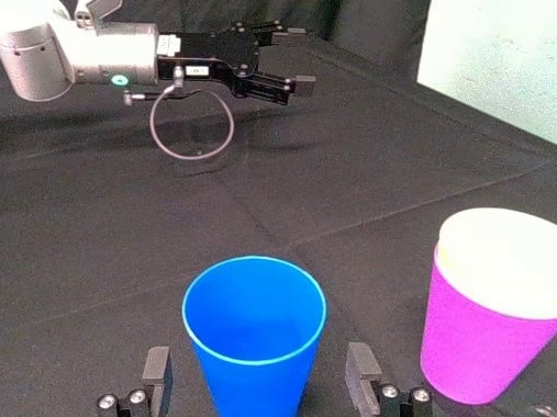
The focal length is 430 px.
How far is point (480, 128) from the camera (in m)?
0.50
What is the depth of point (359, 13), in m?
0.84
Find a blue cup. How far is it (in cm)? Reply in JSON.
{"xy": [255, 344], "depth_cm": 24.6}
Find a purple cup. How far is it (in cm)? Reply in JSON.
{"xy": [486, 330], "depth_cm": 19.0}
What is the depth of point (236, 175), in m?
0.44
